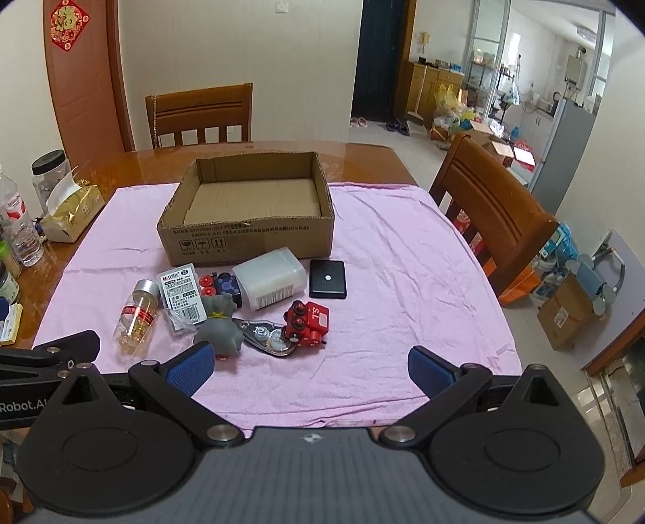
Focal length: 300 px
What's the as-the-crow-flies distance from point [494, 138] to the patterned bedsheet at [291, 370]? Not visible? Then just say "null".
null
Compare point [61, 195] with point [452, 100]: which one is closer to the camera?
Point [61, 195] is closer.
